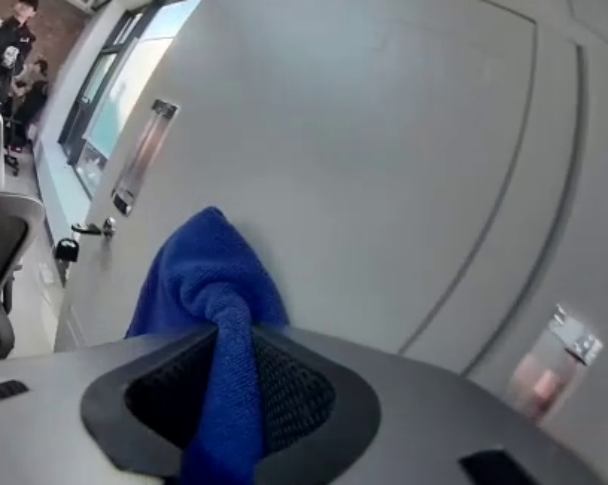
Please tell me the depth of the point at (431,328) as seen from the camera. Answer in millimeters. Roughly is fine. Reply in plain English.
Roughly 93 mm.
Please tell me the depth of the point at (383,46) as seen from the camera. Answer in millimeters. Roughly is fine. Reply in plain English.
Roughly 98 mm.
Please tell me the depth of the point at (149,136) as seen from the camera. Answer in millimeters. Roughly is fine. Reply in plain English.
Roughly 146 mm.
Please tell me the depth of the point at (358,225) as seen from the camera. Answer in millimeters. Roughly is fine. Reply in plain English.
Roughly 102 mm.
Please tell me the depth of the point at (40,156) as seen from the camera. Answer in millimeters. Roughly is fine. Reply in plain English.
Roughly 1388 mm.
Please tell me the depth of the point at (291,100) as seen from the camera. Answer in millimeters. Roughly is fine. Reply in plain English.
Roughly 112 mm.
